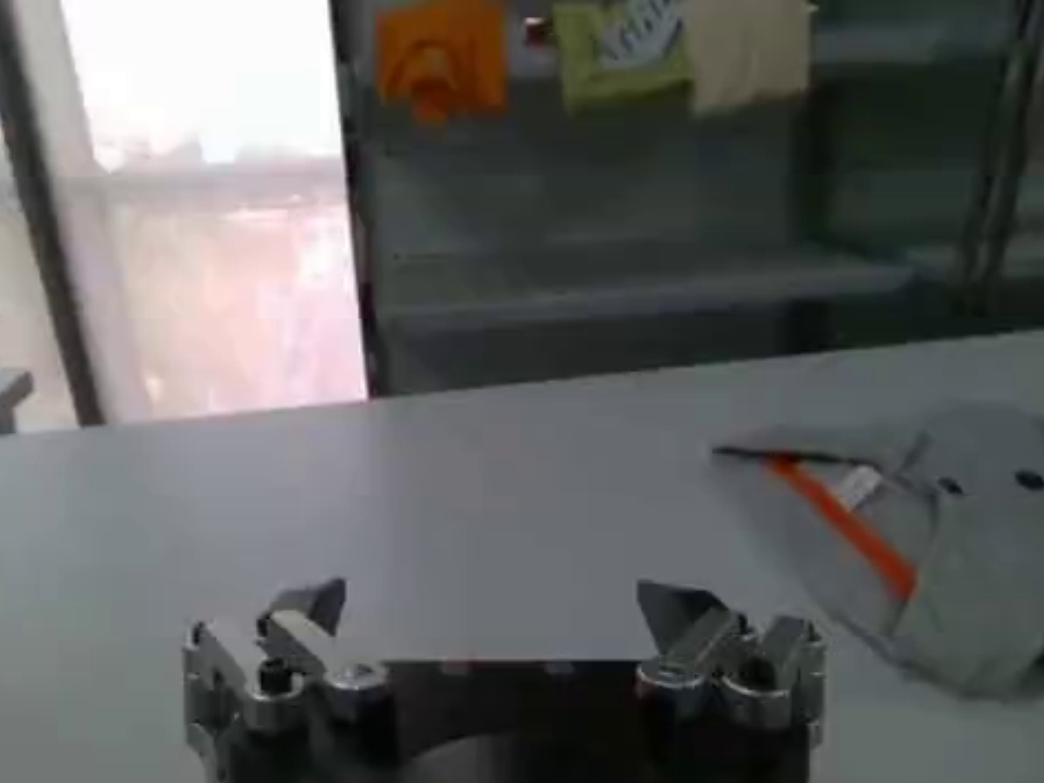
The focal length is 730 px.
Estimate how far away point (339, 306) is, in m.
1.719
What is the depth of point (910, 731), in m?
0.264
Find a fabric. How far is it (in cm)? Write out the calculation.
Location: (443, 34)
Edge pixels: (379, 61), (505, 61)
Apparent size = 505 − 379 = 126 px
Physical size ≈ 17.8 cm
Depth = focal length × physical size / apparent size = 730 × 17.8 / 126 = 103.1 cm
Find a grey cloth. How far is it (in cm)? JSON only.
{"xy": [1014, 516], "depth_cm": 35.2}
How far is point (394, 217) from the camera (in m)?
1.465
